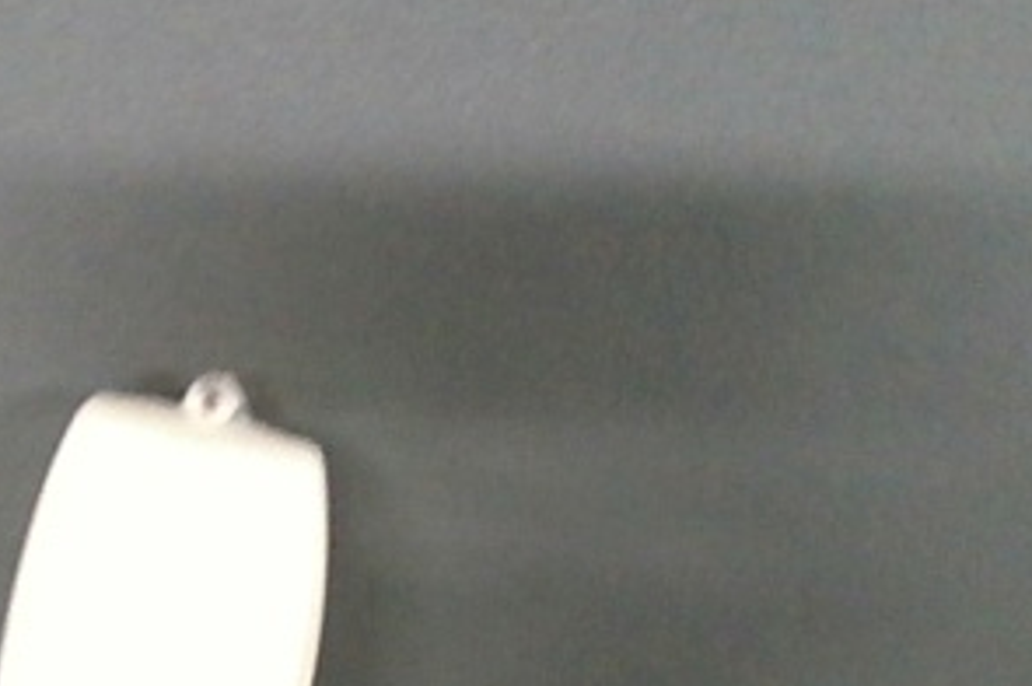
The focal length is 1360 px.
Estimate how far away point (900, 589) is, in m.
0.19
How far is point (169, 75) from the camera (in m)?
0.16
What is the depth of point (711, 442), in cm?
17.9
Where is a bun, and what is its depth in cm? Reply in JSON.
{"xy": [162, 649], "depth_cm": 15.4}
